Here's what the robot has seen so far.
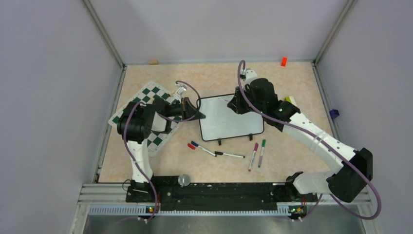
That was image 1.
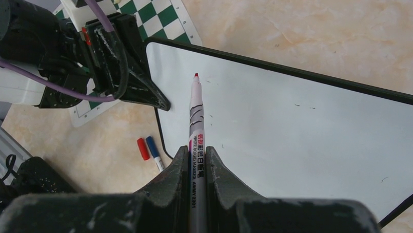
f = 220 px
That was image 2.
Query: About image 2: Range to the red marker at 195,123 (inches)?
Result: Roughly 5.6 inches.
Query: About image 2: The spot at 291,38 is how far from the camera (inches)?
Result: Roughly 14.3 inches.
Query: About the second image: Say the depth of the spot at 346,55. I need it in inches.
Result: Roughly 13.1 inches.
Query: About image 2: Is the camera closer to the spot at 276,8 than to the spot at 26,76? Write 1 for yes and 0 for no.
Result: 0
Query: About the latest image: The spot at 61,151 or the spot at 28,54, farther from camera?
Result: The spot at 61,151.
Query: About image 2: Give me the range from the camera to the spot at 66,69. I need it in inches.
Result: Roughly 11.7 inches.
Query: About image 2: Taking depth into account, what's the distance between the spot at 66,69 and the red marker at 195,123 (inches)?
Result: Roughly 9.8 inches.
